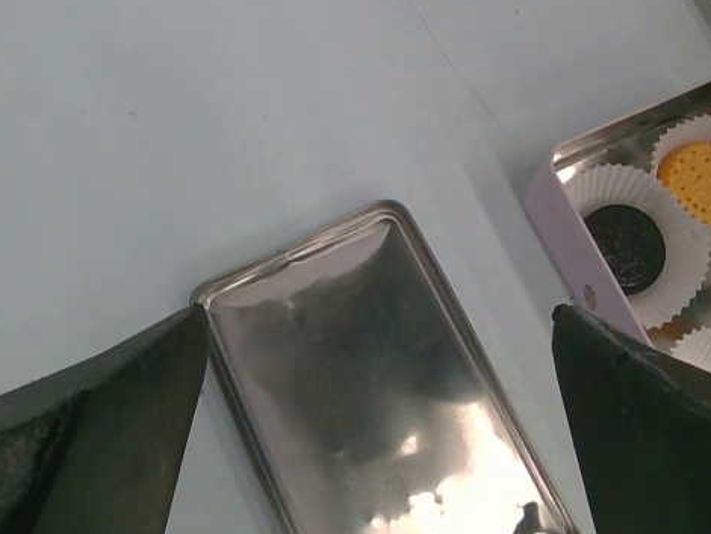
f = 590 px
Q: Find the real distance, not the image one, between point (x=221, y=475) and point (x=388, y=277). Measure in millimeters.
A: Looks like 122 mm.
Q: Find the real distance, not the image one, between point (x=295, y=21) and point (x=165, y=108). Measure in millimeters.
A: Looks like 89 mm.
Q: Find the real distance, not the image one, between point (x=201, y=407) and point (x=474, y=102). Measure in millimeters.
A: Looks like 214 mm.
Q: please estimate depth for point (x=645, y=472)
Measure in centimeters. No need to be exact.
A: Roughly 10 cm from the viewpoint.
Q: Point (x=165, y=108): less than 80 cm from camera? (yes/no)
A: yes
